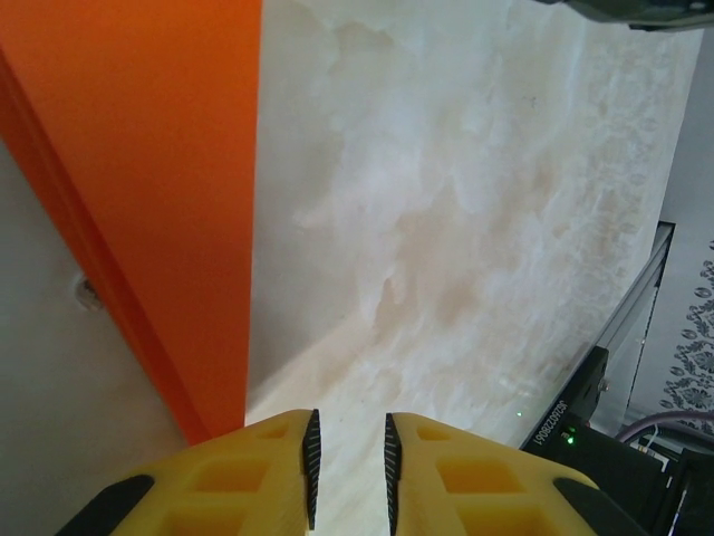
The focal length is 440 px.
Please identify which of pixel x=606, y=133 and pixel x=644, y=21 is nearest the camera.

That's pixel x=644, y=21.

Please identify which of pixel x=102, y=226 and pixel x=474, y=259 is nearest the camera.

That's pixel x=102, y=226.

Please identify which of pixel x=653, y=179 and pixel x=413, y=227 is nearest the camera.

That's pixel x=413, y=227.

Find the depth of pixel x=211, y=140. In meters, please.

Somewhere near 0.073 meters.

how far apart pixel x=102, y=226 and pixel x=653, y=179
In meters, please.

Approximately 0.390 meters.

